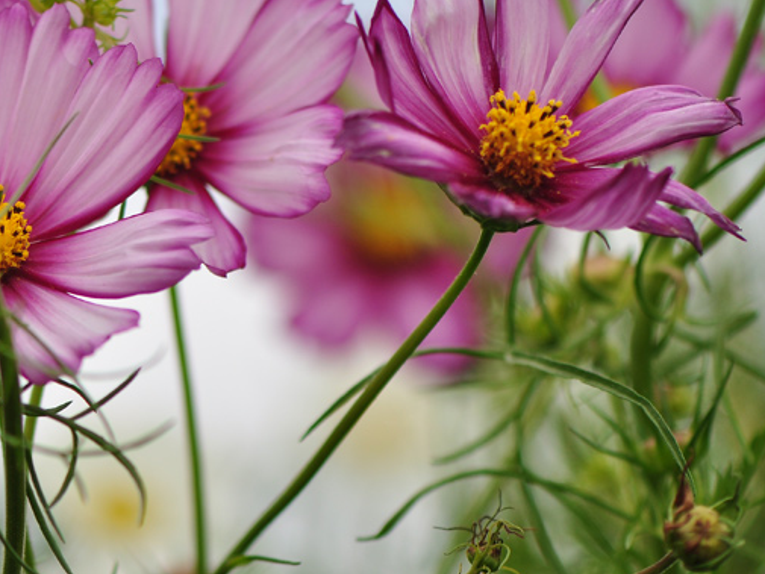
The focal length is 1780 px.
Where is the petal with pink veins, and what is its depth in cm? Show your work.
Position in the image: (120, 255)
Edges: (20, 271), (211, 235)
Apparent size = sqrt((211 - 20)^2 + (271 - 235)^2) = 194 px
Physical size: about 2.9 cm
Distance from the camera = focal length * physical size / apparent size = 1780 * 2.9 / 194 = 26.6 cm
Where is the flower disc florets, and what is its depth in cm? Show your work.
Position in the image: (524, 141)
Edges: (511, 188), (537, 91)
Apparent size = sqrt((537 - 511)^2 + (188 - 91)^2) = 100 px
Physical size: about 1.6 cm
Distance from the camera = focal length * physical size / apparent size = 1780 * 1.6 / 100 = 28.5 cm
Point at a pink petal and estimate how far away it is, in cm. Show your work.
Position in the image: (31, 88)
Edges: (8, 193), (49, 11)
Apparent size = sqrt((49 - 8)^2 + (193 - 11)^2) = 187 px
Physical size: about 3.0 cm
Distance from the camera = focal length * physical size / apparent size = 1780 * 3.0 / 187 = 28.6 cm
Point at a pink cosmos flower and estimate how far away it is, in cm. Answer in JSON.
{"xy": [34, 180], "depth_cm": 29.0}
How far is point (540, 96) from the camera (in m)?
0.294
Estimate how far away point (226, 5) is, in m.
0.330
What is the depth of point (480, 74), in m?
0.292
